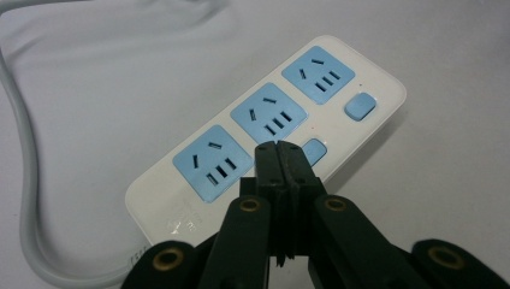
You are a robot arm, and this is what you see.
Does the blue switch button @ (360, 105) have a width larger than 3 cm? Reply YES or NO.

NO

